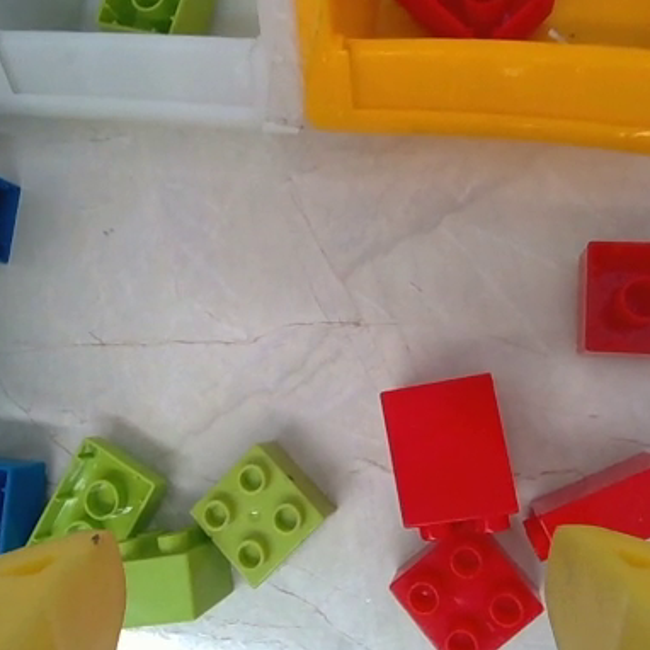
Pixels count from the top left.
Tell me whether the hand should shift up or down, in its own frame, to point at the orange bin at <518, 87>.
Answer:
up
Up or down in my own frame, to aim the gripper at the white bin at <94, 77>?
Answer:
up
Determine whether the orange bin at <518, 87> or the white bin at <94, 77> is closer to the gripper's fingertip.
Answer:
the orange bin
